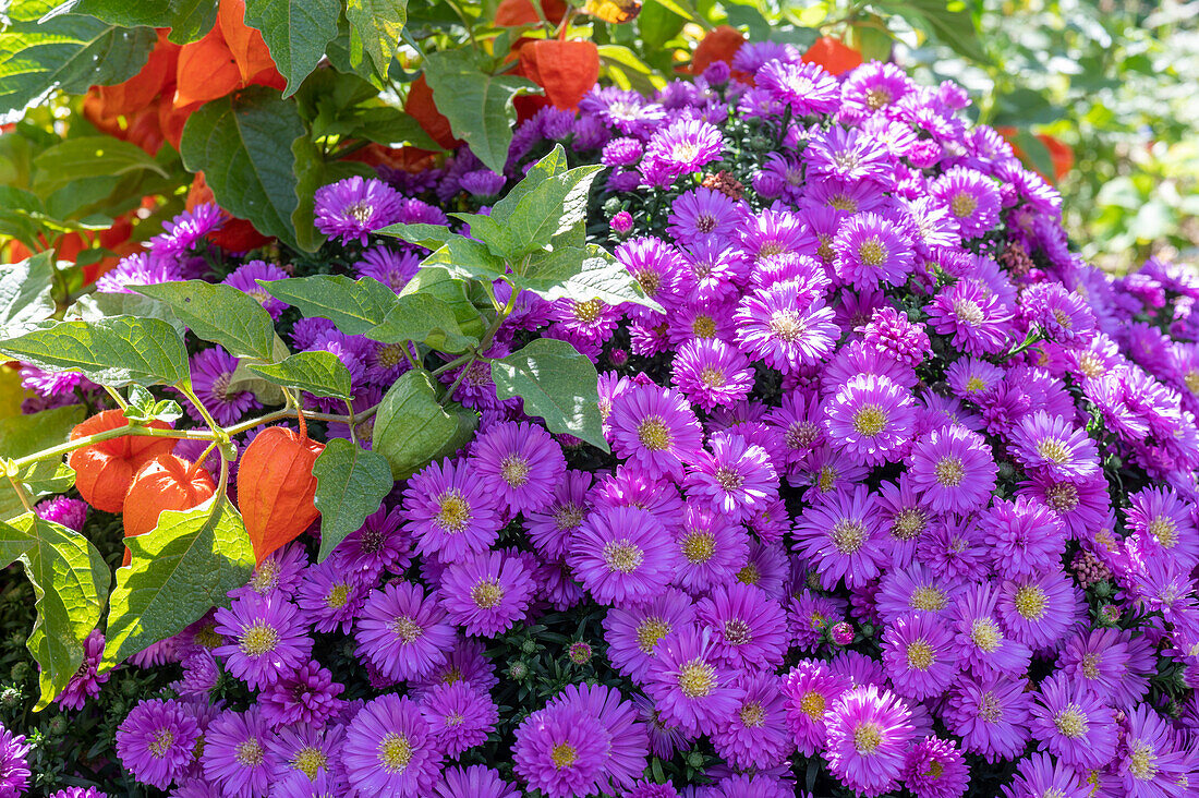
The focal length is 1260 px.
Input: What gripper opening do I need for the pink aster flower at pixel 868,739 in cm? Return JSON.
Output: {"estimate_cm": 3.8}
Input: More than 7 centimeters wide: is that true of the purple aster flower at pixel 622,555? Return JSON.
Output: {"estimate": false}
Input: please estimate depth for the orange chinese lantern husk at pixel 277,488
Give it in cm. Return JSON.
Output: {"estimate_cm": 46.4}
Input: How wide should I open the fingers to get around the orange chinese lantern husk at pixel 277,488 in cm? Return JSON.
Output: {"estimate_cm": 2.9}
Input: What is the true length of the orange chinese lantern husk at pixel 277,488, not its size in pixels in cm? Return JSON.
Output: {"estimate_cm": 5.1}
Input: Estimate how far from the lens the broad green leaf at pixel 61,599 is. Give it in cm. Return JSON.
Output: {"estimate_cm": 45.9}
